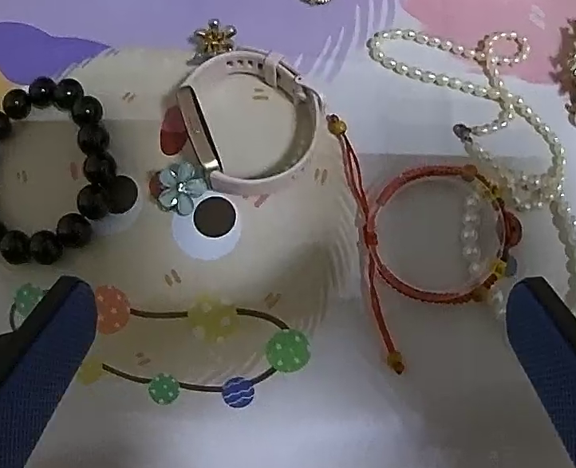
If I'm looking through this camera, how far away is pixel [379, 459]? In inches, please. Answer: approx. 7.1 inches
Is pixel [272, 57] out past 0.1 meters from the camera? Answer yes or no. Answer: yes
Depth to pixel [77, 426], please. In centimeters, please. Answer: approx. 18.3 centimeters
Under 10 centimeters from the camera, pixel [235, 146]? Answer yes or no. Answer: no
